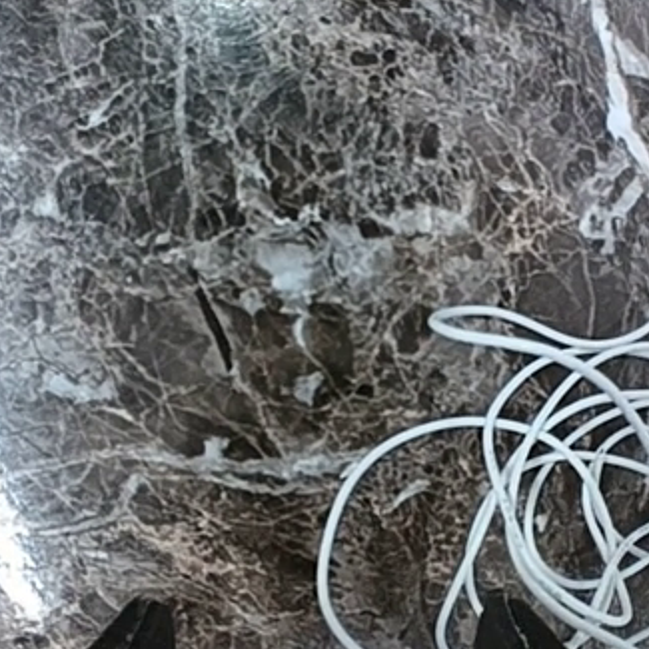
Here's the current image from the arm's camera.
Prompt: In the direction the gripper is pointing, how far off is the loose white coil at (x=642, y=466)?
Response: Around 0.048 m to go.

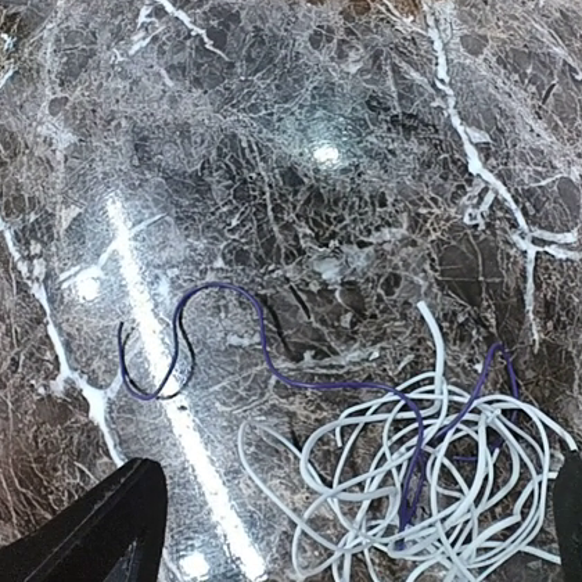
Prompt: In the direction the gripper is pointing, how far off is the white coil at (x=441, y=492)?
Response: Around 0.055 m to go.

